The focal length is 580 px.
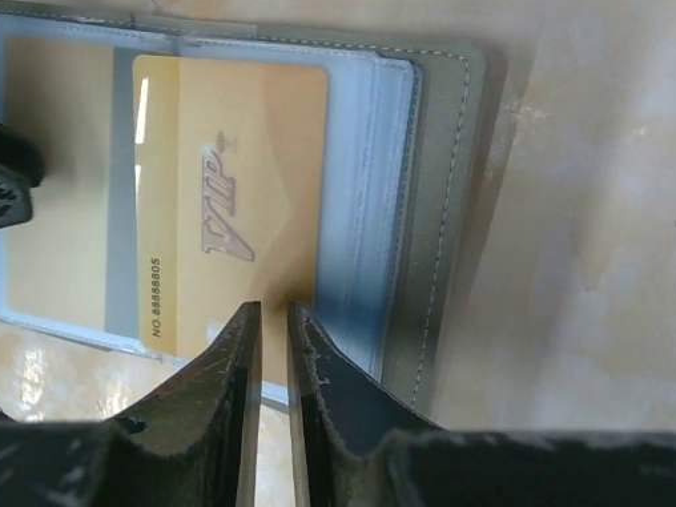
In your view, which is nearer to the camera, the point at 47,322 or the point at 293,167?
the point at 293,167

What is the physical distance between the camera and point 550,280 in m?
0.131

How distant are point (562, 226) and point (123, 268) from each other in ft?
0.386

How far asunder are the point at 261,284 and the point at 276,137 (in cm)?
3.9

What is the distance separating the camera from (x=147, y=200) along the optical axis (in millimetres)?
156

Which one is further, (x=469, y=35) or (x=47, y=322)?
(x=47, y=322)

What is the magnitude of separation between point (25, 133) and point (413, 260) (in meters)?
0.122

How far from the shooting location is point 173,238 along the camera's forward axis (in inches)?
6.17

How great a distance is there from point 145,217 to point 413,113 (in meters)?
0.079

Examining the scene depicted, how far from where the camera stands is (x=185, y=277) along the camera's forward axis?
15.9cm

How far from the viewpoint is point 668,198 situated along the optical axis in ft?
0.387

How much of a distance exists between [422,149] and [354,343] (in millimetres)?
51

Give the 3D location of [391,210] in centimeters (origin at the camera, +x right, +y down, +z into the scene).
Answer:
(1.2, -1.0, 13.5)

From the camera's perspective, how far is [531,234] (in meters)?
0.130

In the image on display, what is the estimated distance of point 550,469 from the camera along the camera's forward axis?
0.033 metres

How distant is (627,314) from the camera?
4.94 inches

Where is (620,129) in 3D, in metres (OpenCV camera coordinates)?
(0.056, -0.025, 0.119)

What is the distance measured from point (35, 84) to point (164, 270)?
0.068 m

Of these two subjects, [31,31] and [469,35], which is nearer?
[469,35]

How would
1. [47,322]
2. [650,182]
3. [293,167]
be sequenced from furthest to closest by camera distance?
[47,322] > [293,167] > [650,182]

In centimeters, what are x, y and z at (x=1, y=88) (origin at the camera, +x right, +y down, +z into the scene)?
(-10.3, -5.1, 16.6)

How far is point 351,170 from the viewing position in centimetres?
13.5

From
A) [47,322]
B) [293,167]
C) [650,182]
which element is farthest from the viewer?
[47,322]
